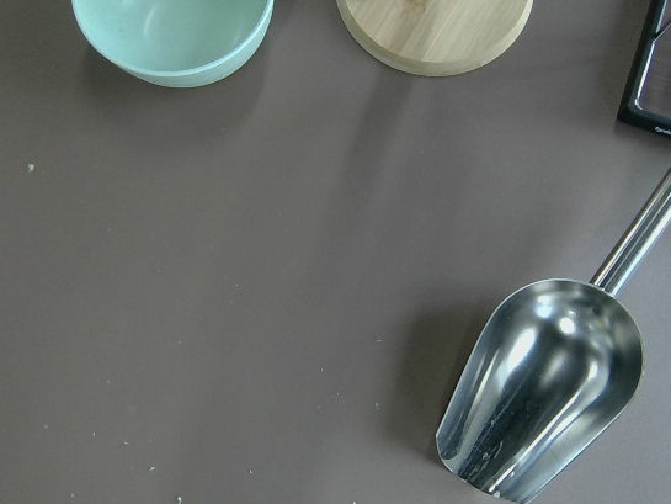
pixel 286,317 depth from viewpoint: 15.5 inches
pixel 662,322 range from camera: 15.1 inches
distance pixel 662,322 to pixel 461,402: 6.1 inches
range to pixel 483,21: 16.6 inches
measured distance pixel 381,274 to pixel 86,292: 8.0 inches
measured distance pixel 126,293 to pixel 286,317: 4.4 inches
